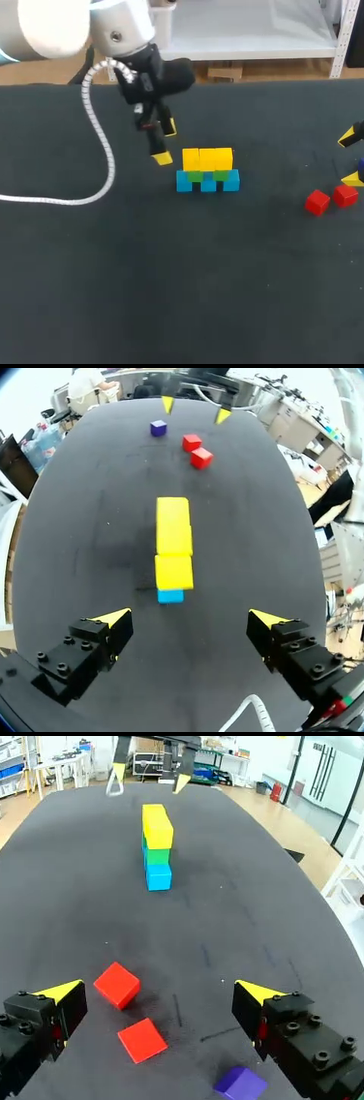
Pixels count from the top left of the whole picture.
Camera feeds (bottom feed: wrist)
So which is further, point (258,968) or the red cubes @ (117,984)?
Farther: point (258,968)
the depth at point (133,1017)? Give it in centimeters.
Its depth is about 17.6 centimeters.
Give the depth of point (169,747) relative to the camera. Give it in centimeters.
The camera is 187.7 centimeters from point (169,747).
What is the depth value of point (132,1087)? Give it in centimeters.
It's about 13.2 centimeters away.
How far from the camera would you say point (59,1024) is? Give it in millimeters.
67 millimeters.
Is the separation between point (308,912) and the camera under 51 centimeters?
Yes
